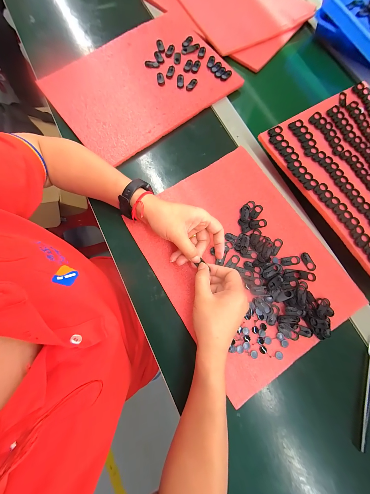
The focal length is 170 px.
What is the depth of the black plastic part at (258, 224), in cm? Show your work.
Edge pixels: (249, 225), (266, 222)
True span ≈ 3.1 cm
Span in the image = √((266 − 249)² + (225 − 222)²) = 17 px
Depth = focal length × true span ÷ span in the image = 170 × 3.1 ÷ 17 = 31.0 cm
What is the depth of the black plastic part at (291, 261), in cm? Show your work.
Edge pixels: (280, 262), (300, 259)
True span ≈ 3.4 cm
Span in the image = √((300 − 280)² + (262 − 259)²) = 20 px
Depth = focal length × true span ÷ span in the image = 170 × 3.4 ÷ 20 = 28.9 cm
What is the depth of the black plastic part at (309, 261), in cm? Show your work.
Edge pixels: (302, 253), (314, 270)
True span ≈ 3.5 cm
Span in the image = √((314 − 302)² + (270 − 253)²) = 21 px
Depth = focal length × true span ÷ span in the image = 170 × 3.5 ÷ 21 = 28.3 cm
